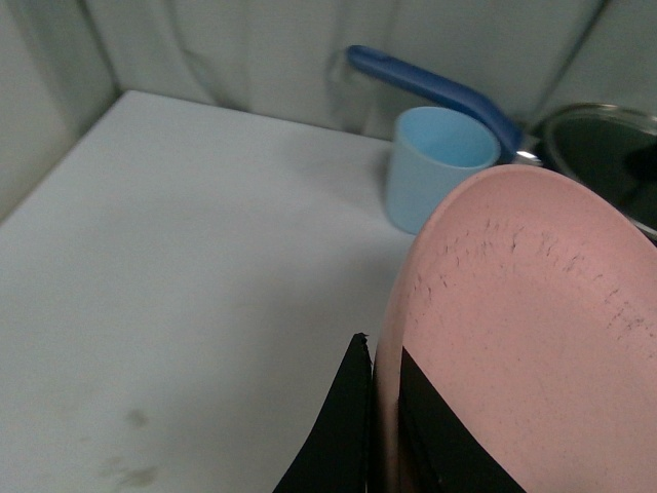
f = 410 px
Need depth of the surface at (x=161, y=332) from the camera. In m, please. Answer in a sentence. The camera is 0.27 m from the surface at (x=161, y=332).
Need depth of the surface at (x=559, y=115) from the camera. In m, please. Tell me briefly. About 0.33 m.
How far is the surface at (x=161, y=332) from the surface at (x=423, y=403), in m? Tell me briefly. Around 0.24 m, point to point.
Relative to the surface at (x=435, y=296), how far back does the surface at (x=316, y=302) sit, in m? Tell me briefly. 0.17 m more distance.
Q: distance between the surface at (x=522, y=402) and the surface at (x=316, y=302), in m? Tell me briefly. Around 0.18 m.
Checking: how far is the surface at (x=435, y=296) from the surface at (x=559, y=115), in m? Tell me briefly. Close to 0.28 m.
Can you tell me whether the surface at (x=522, y=402) or the surface at (x=423, y=403) is closer to the camera? Tell me briefly. The surface at (x=423, y=403), I think.
Compute the depth of the surface at (x=527, y=67) in camera coordinates. In m, please. Tell me briefly. Close to 0.34 m.
